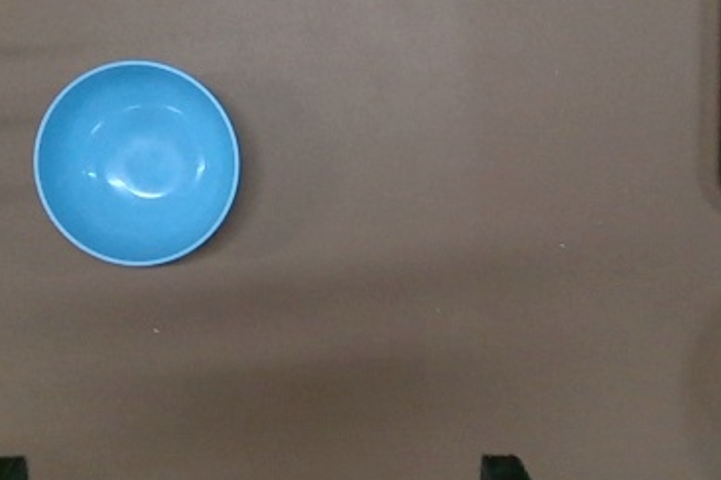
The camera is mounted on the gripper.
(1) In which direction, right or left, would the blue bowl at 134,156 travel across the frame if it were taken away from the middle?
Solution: left
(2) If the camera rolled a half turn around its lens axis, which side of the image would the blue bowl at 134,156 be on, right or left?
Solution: right
